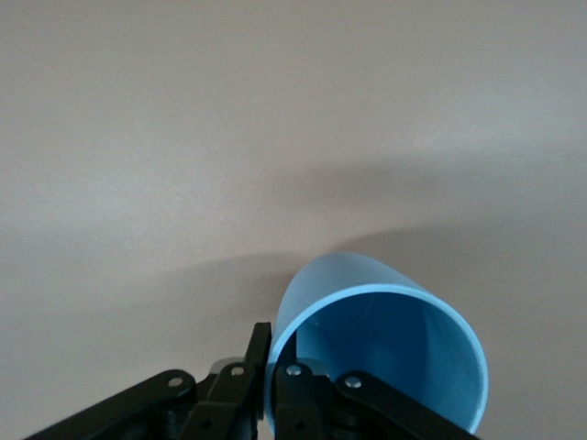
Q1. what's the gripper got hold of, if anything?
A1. a blue cup

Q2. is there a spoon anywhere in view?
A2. No, there's no spoon in view.

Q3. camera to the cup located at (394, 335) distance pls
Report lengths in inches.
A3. Approximately 7.8 inches

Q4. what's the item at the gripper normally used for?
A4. holding drinks

